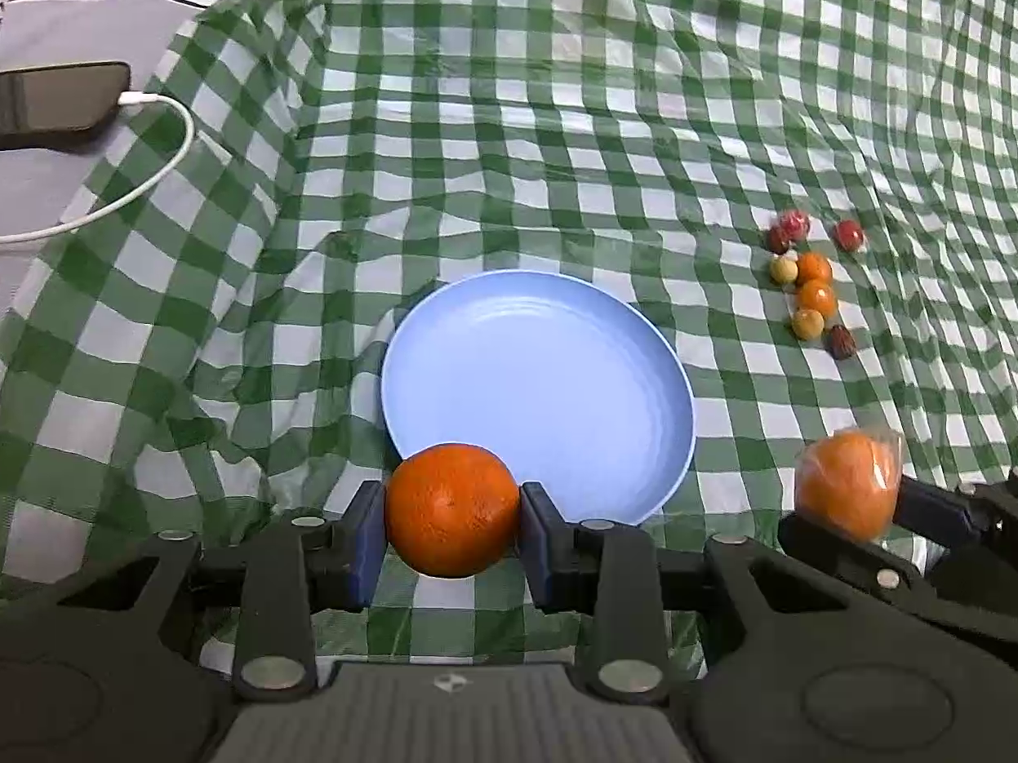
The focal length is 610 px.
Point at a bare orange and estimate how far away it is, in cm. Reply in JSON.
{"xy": [451, 511], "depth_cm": 13.5}
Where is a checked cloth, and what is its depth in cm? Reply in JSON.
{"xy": [597, 48], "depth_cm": 60.6}
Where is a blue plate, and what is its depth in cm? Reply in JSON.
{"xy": [540, 374], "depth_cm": 40.1}
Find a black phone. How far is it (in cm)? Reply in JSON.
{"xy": [13, 109], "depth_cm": 26.9}
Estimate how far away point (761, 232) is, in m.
0.522
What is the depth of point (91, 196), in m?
0.281
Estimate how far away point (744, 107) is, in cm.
61.2
